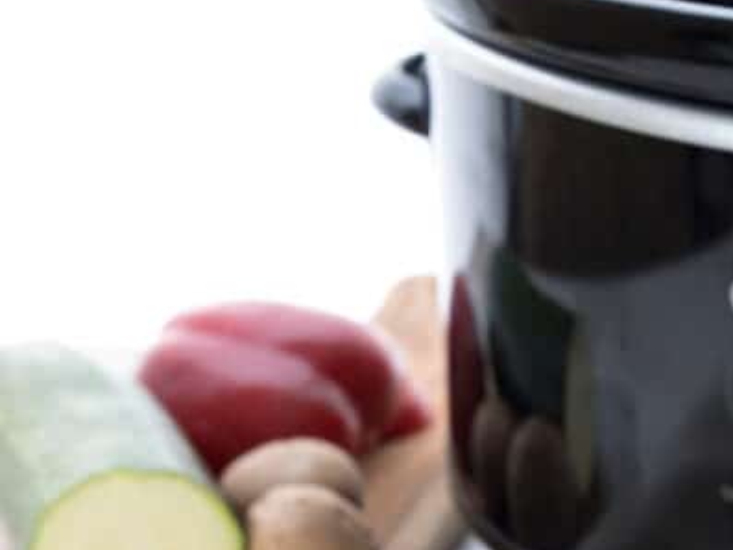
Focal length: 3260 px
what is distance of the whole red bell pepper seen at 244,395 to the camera 97.0 cm
